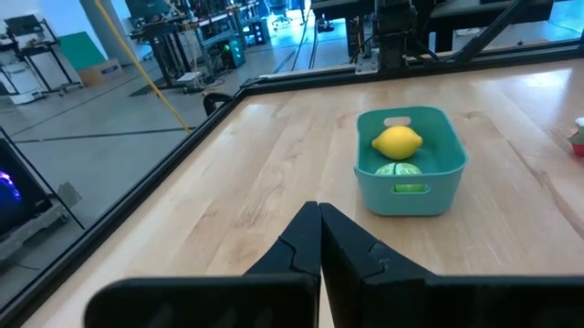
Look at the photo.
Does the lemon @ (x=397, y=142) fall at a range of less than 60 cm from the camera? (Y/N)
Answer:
Y
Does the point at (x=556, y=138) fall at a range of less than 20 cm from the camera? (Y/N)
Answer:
N
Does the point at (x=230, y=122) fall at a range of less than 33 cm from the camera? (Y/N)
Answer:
N
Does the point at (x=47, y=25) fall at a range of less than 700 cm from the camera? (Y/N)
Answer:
Y
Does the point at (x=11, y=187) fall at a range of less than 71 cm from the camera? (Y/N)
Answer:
N
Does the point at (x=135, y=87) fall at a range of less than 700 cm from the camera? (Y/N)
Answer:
Y
